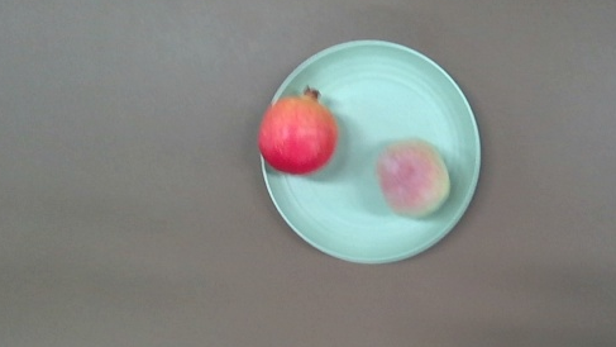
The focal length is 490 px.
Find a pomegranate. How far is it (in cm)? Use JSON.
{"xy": [297, 137], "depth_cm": 46.4}
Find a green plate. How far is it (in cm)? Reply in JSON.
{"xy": [387, 94], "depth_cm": 51.8}
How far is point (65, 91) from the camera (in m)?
0.539
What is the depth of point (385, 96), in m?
0.519
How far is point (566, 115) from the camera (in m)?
0.513
